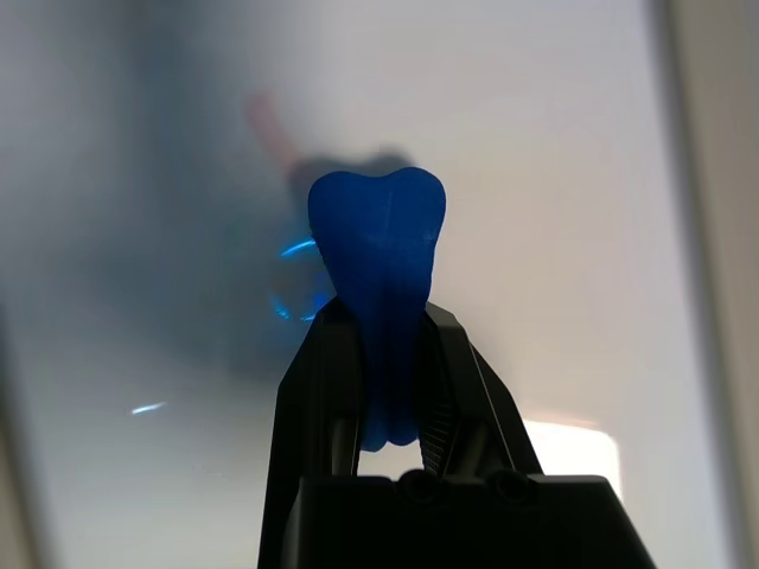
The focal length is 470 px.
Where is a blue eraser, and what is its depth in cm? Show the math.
Pixel: (375, 225)
Endpoints: (375, 178), (392, 443)
Size in pixels = sqrt((392 - 375)^2 + (443 - 178)^2) = 266 px
Actual size ≈ 7.2 cm
Depth = focal length * actual size / size in pixels = 470 * 7.2 / 266 = 12.7 cm
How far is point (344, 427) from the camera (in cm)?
8.6
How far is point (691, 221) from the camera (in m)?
0.165
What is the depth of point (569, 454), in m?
0.177
